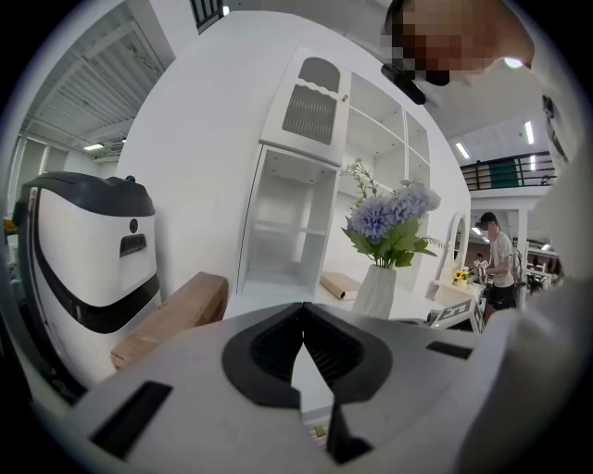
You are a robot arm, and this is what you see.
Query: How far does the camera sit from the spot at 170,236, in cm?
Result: 60.3 cm
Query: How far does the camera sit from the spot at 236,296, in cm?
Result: 40.9 cm
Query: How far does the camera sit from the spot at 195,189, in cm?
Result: 60.9 cm
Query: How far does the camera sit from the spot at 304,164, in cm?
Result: 47.2 cm
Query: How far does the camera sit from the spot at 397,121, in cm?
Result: 60.2 cm
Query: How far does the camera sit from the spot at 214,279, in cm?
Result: 63.8 cm
